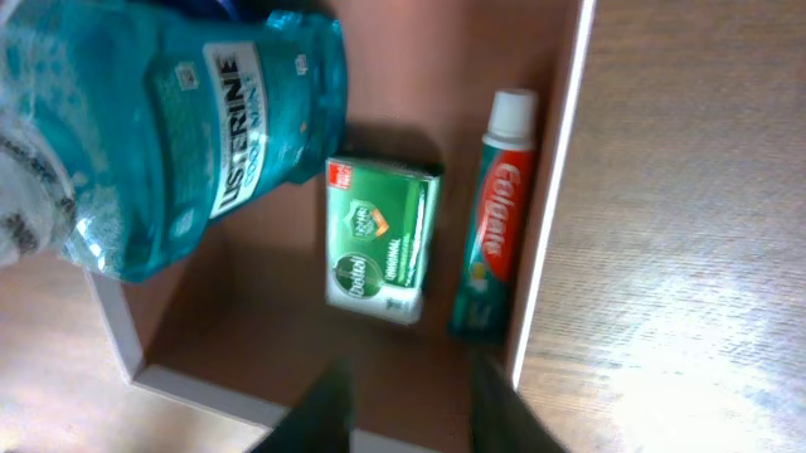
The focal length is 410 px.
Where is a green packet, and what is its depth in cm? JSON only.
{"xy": [382, 190], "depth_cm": 19.8}
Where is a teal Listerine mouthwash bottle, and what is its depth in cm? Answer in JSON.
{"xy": [171, 112], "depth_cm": 10.5}
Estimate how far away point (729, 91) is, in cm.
16.4
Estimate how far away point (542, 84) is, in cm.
18.1
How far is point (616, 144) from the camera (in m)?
0.18
